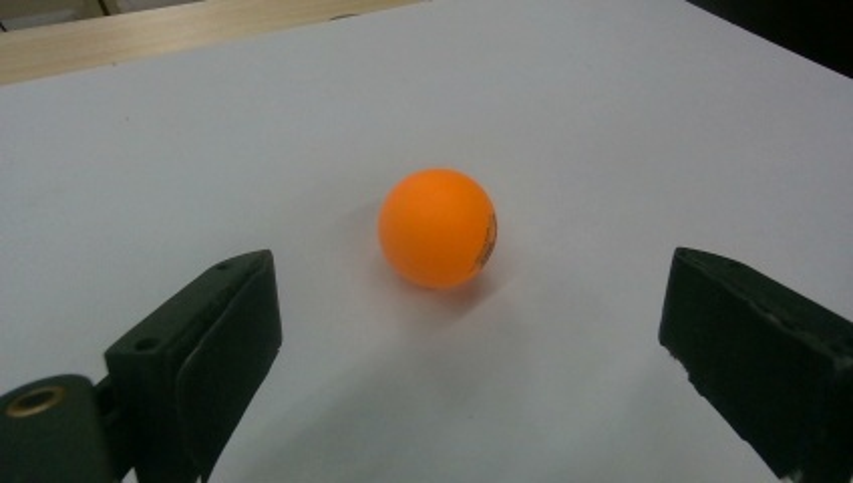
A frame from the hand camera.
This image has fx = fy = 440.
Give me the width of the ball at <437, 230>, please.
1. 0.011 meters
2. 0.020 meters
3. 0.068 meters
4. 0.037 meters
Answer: 4
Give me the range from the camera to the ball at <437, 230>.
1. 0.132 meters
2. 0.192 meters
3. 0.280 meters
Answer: 1
